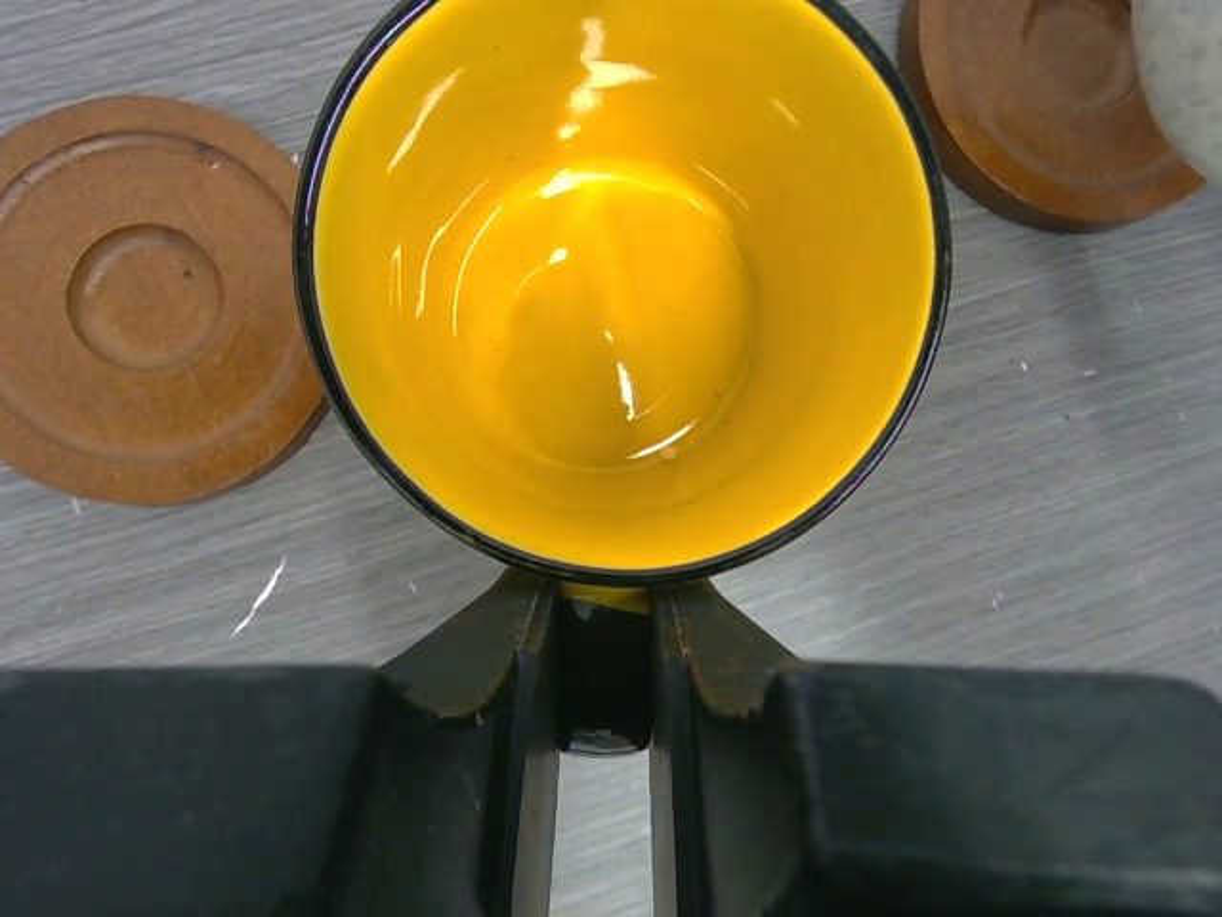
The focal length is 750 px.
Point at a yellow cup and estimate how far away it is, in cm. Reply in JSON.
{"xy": [625, 243], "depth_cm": 13.0}
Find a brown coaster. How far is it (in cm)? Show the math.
Pixel: (159, 381)
Edges: (160, 100), (160, 503)
Span in the image = 503 − 100 = 403 px
Actual span ≈ 10.8 cm
Distance from the camera = focal length × actual span / span in the image = 750 × 10.8 / 403 = 20.1 cm
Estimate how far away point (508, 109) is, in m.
0.115
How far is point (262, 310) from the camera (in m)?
0.202
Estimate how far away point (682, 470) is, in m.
0.126
